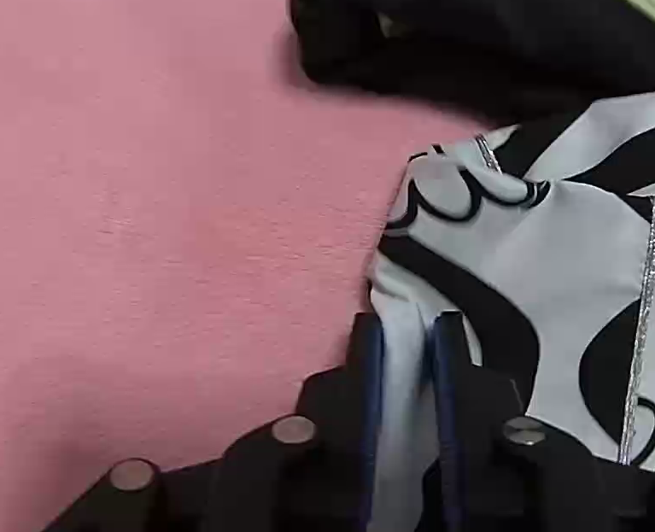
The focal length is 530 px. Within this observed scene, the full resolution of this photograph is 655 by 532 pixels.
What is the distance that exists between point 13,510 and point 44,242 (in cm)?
8.2

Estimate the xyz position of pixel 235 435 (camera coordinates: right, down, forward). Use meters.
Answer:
(-0.024, 0.042, 0.125)

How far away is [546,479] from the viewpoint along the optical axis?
0.06 meters

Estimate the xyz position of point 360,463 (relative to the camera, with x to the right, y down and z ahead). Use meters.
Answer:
(0.004, 0.030, 0.076)

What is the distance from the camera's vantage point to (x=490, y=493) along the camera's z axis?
2.69 inches

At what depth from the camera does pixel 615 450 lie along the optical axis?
0.10m

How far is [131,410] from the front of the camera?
0.423 feet

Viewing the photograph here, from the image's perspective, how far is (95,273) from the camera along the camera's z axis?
0.14 metres

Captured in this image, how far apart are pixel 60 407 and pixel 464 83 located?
150 millimetres

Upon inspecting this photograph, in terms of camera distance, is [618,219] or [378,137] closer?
[618,219]

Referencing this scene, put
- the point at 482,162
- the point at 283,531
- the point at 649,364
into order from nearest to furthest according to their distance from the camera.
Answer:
the point at 283,531 < the point at 649,364 < the point at 482,162

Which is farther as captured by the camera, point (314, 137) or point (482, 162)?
point (314, 137)

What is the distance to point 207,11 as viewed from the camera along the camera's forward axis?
18.8 cm

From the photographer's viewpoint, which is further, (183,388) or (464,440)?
(183,388)

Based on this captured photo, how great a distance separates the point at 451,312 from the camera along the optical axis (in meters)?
0.11

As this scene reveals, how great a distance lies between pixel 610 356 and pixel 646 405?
14 millimetres

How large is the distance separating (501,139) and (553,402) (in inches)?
2.54

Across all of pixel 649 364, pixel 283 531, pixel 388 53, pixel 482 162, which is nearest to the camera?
pixel 283 531

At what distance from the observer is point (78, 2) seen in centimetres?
19.9

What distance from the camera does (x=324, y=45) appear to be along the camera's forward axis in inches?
6.10

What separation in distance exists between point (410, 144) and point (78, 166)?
4.31 inches

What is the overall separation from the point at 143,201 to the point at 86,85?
6.3 cm

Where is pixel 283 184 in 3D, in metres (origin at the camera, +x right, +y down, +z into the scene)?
(-0.013, -0.024, 0.151)
